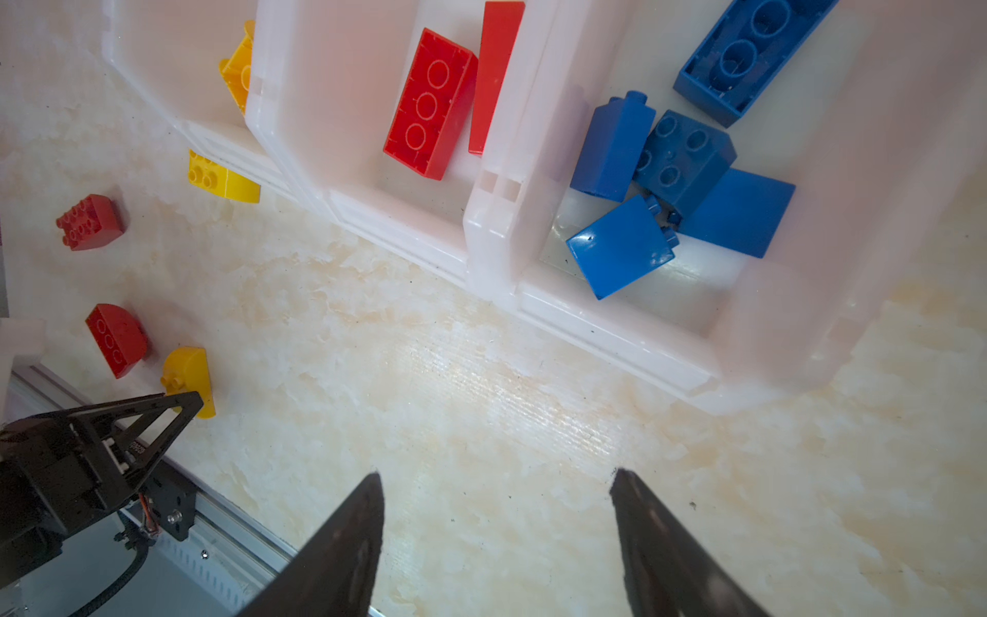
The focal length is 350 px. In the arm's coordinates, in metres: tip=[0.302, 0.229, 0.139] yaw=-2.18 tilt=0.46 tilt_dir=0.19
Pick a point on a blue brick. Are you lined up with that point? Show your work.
Blue brick: at (622, 121)
Going straight down, the gripper lands at: (563, 351)
Gap right in the picture ≈ 0.028 m
Gap up in the picture ≈ 0.111 m
Picture right, in the arm's axes = (cos(yaw), sin(yaw)) = (cos(-2.18), sin(-2.18)) = (-0.572, -0.820)
Picture up, in the arm's axes = (-sin(yaw), cos(yaw)) = (0.820, -0.572)
Move = gap right · picture right + gap up · picture up = 0.028 · (-0.572, -0.820) + 0.111 · (0.820, -0.572) = (0.075, -0.086) m
New position = tip + move = (0.302, 0.229) + (0.075, -0.086) = (0.377, 0.143) m
Length of the move = √(0.075² + (-0.086)²) = 0.114 m
Lined up (within 0.02 m)? 0.114 ≥ 0.02, so no
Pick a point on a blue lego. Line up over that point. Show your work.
Blue lego: at (738, 215)
Going straight down, the gripper lands at: (563, 351)
Gap right in the picture ≈ 0.080 m
Gap up in the picture ≈ 0.074 m
Picture right, in the arm's axes = (cos(yaw), sin(yaw)) = (cos(-2.18), sin(-2.18)) = (-0.572, -0.820)
Picture up, in the arm's axes = (-sin(yaw), cos(yaw)) = (0.820, -0.572)
Move = gap right · picture right + gap up · picture up = 0.080 · (-0.572, -0.820) + 0.074 · (0.820, -0.572) = (0.015, -0.108) m
New position = tip + move = (0.302, 0.229) + (0.015, -0.108) = (0.317, 0.121) m
Length of the move = √(0.015² + (-0.108)²) = 0.109 m
Lined up to begin with (within 0.02 m)? 0.109 ≥ 0.02, so no
